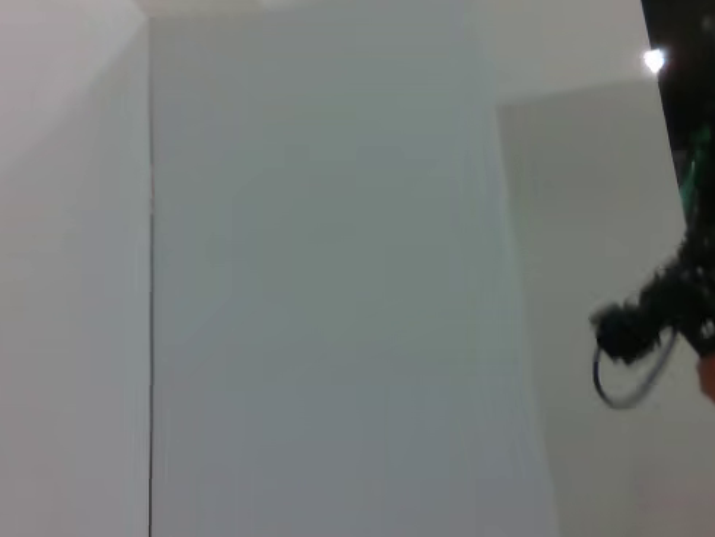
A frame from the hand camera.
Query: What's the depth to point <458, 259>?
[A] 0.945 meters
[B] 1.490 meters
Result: A
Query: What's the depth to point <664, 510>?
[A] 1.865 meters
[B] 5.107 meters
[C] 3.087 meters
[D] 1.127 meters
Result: A
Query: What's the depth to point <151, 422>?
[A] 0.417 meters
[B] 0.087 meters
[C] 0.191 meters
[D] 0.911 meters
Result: D
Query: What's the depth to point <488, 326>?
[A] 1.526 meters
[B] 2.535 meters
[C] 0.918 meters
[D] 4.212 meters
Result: C
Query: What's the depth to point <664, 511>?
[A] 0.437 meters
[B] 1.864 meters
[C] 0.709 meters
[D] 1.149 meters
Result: B
